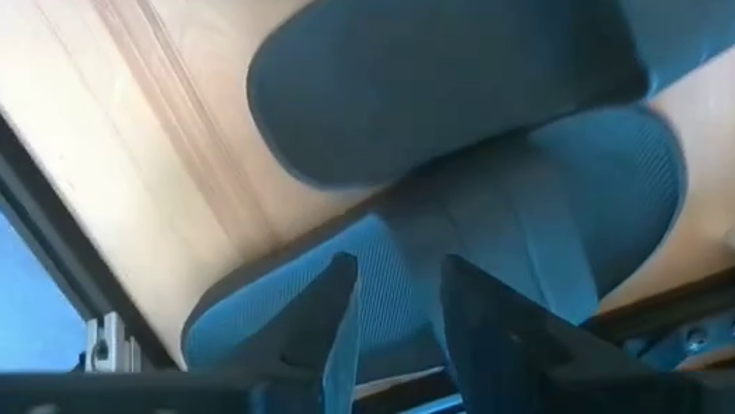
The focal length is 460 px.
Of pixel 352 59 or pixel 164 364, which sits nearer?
pixel 352 59

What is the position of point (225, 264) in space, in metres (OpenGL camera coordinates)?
(-0.075, -0.030, -0.241)

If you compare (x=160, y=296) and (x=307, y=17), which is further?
(x=160, y=296)

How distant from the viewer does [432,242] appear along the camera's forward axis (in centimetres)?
17.7

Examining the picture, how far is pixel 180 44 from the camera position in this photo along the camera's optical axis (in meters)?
0.20

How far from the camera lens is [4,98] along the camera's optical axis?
0.21 m

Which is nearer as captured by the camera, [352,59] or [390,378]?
[352,59]

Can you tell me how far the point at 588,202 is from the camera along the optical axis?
20.3cm

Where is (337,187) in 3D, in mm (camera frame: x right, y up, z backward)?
(-13, 9, -205)

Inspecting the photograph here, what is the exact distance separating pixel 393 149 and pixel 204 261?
11.9 cm

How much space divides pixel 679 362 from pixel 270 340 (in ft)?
0.77

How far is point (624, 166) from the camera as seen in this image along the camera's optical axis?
0.654 feet

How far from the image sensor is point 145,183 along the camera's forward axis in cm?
22.7

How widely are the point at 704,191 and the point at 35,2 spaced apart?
32.3cm

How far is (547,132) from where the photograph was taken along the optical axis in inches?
7.64

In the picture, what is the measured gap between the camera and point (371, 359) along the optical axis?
0.22 metres

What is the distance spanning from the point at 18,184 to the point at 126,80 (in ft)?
0.25

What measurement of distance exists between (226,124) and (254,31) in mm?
45

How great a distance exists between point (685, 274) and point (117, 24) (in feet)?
0.99

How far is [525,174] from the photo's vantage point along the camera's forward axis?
0.18 m

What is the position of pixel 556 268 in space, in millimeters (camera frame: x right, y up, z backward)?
(75, -24, -181)
